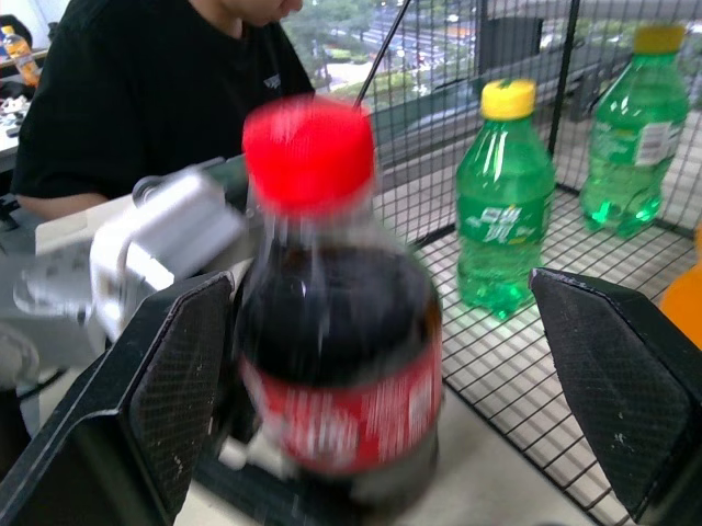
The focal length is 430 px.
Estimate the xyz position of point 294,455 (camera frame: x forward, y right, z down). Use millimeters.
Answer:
(126, -15, 56)

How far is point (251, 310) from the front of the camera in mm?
114

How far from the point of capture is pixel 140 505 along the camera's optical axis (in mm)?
62

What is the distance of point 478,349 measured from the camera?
0.962 ft

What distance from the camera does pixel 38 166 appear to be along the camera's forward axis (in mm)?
604

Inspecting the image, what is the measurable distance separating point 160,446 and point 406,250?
78 millimetres

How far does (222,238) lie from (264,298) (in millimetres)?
36

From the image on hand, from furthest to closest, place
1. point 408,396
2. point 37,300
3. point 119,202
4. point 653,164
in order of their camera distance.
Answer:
point 119,202
point 653,164
point 37,300
point 408,396

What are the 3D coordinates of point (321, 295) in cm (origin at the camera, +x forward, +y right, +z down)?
(10.8, -0.6, 0.8)

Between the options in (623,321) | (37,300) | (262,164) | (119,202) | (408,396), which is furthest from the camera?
(119,202)

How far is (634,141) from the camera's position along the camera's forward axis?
331 mm

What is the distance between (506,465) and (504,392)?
0.047m

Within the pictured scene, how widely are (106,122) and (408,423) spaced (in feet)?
2.146

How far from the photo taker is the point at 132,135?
63.9 cm

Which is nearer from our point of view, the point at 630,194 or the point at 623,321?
the point at 623,321

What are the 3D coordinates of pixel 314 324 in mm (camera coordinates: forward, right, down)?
(107, -8, 16)

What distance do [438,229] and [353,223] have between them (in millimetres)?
321

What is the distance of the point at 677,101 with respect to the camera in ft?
1.043

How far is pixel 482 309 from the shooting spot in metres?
0.322

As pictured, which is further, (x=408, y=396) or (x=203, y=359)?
(x=408, y=396)

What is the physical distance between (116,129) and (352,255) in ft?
2.100

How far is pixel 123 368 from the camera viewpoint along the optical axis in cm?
6.1

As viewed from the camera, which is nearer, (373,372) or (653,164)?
(373,372)
